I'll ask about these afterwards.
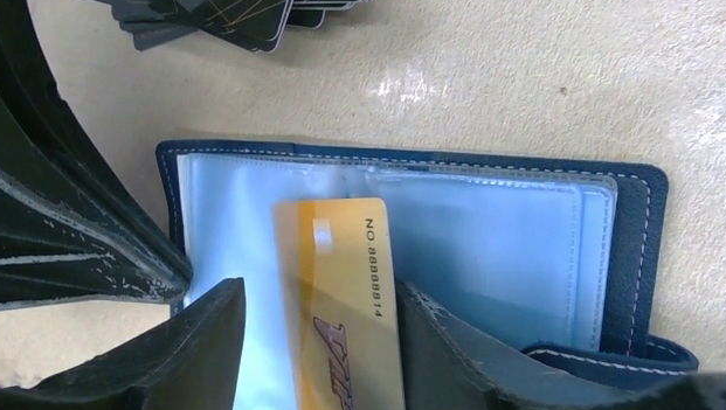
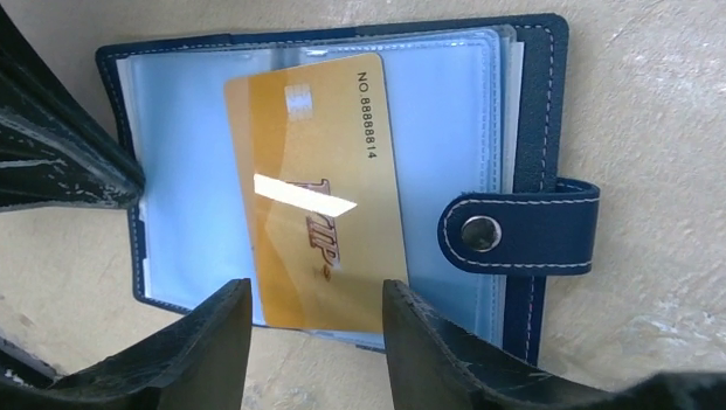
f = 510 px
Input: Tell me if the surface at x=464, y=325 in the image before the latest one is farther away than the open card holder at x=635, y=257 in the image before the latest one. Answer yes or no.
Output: no
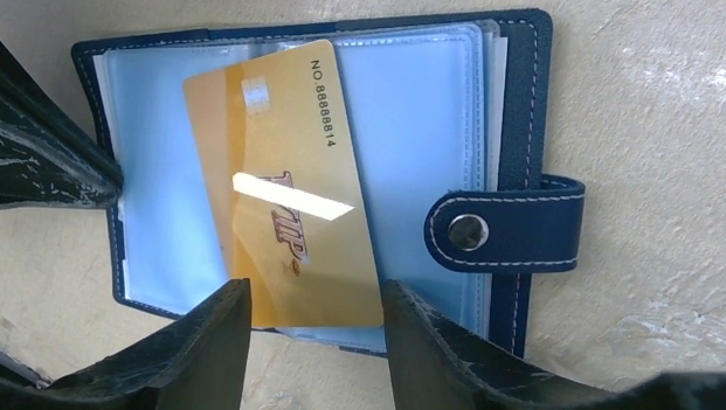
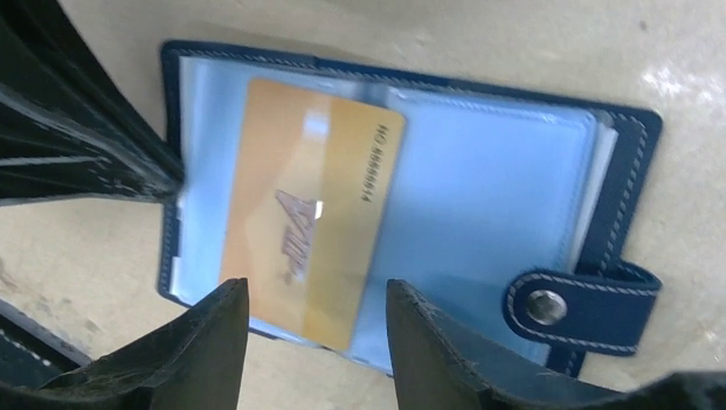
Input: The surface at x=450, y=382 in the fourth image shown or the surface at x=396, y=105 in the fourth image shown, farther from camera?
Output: the surface at x=396, y=105 in the fourth image shown
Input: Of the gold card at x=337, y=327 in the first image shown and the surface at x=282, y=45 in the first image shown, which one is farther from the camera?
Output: the surface at x=282, y=45 in the first image shown
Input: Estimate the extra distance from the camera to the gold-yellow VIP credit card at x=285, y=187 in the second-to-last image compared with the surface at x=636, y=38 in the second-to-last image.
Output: 3 cm
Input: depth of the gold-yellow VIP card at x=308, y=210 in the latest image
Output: 17 cm
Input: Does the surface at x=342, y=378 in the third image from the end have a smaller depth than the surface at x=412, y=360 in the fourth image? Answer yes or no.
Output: no
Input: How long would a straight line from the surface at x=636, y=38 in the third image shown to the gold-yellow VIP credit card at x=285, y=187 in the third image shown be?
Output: 10 cm
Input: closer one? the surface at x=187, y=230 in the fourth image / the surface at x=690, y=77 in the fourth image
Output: the surface at x=690, y=77 in the fourth image
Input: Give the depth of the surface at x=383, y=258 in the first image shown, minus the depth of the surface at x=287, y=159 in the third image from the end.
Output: -3 cm
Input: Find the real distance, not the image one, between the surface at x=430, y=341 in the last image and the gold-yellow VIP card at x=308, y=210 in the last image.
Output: 9 cm
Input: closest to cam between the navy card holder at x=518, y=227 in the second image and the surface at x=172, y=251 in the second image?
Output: the navy card holder at x=518, y=227 in the second image
